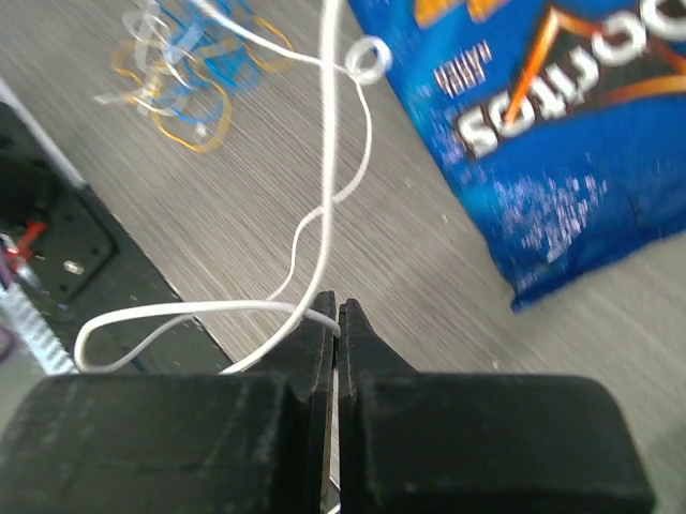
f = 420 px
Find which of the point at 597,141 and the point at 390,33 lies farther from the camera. The point at 390,33.
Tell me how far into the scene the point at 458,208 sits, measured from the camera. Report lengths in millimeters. 267 millimeters.
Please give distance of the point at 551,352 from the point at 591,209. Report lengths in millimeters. 86 millimeters.
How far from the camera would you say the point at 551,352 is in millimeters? 245 millimeters.
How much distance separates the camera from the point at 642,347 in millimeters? 233 millimeters.
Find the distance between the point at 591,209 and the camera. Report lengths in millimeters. 218 millimeters.
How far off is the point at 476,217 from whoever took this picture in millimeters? 247 millimeters.
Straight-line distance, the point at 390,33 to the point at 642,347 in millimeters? 239 millimeters.
